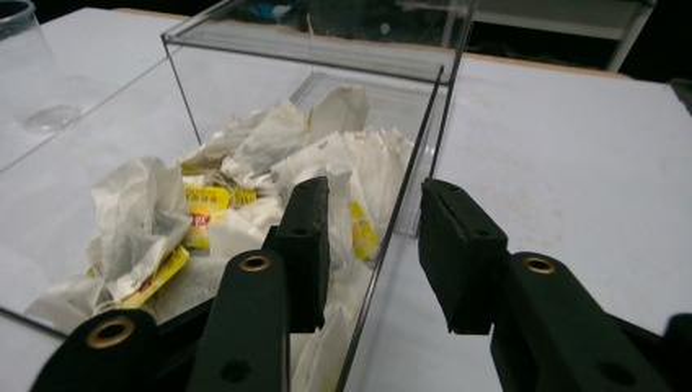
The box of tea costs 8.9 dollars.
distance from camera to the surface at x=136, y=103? Roughly 14.0 in.
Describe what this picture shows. A black two-fingered gripper is held open over a white table, near a clear plastic box filled with white tea bags that have yellow tags.
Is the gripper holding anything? No, its jaws are empty.
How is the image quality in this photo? The photo is a bit soft and grainy, but the main objects are easy to make out.
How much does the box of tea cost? 8.9 dollars
